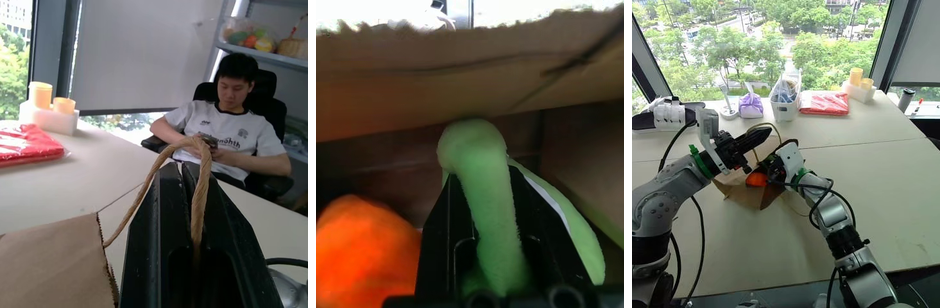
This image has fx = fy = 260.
Prompt: Relative to the camera, is the fuzzy green plush toy @ 486,207 nearer than the rounded orange plush toy @ 354,257? Answer yes or no.
Response: Yes

Prompt: Compare the depth of the spot at 569,213 and the spot at 466,277. Which is farther?
Response: The spot at 569,213 is further.

Prompt: Given 11 cm, is the spot at 530,257 nearer the camera than that? Answer yes or no.
Response: Yes

Prompt: How far away does the spot at 496,188 sit from the point where this was shot?
Response: Somewhere near 6.8 cm.

Prompt: Distance of the spot at 499,227 from the lens?
Response: Estimated at 6.4 cm.

